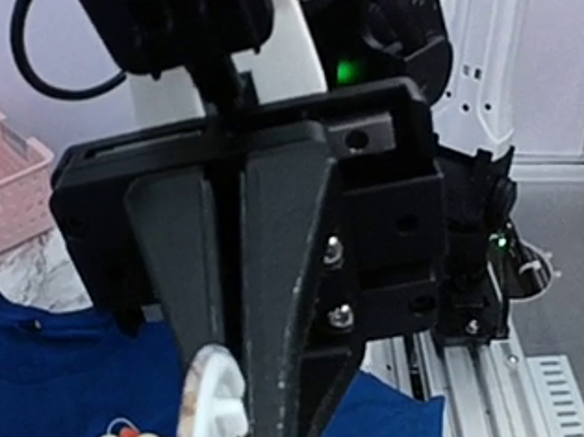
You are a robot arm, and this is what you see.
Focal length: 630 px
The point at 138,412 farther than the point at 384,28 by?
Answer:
about 19.1 cm
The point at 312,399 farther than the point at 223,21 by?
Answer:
about 2.1 cm
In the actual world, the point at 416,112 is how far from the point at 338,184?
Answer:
about 3.0 cm
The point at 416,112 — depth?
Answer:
about 15.4 cm
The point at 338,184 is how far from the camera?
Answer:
about 14.3 cm
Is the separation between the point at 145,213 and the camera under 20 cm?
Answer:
yes
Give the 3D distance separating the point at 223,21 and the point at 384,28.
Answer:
about 14.7 cm
